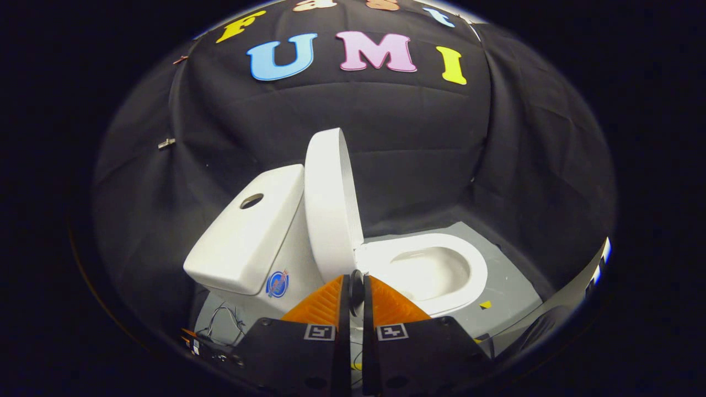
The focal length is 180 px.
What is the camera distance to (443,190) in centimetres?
104.3

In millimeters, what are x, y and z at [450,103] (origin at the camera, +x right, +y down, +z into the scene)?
(475, -601, 697)

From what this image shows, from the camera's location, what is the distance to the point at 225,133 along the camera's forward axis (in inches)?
24.97

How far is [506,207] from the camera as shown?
842mm

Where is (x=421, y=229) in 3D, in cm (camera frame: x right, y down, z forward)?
(42.3, 17.9, 115.2)

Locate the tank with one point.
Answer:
(248,231)

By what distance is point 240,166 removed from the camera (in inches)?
30.02

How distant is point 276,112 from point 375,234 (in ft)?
3.173

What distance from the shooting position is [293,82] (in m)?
0.559

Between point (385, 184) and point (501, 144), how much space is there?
0.787 m

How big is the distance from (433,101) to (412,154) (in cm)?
34.0

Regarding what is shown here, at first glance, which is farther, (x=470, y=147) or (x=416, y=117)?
(x=470, y=147)

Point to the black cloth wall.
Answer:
(419,138)

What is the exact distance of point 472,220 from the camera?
3.585 ft

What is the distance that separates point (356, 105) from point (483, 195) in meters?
1.008

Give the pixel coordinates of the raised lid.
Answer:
(330,204)

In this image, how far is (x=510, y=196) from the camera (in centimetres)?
80.2

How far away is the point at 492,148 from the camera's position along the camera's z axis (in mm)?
835

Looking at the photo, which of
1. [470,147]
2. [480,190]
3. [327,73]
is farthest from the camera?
[480,190]

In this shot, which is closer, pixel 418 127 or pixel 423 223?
pixel 418 127

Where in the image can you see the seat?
(427, 270)
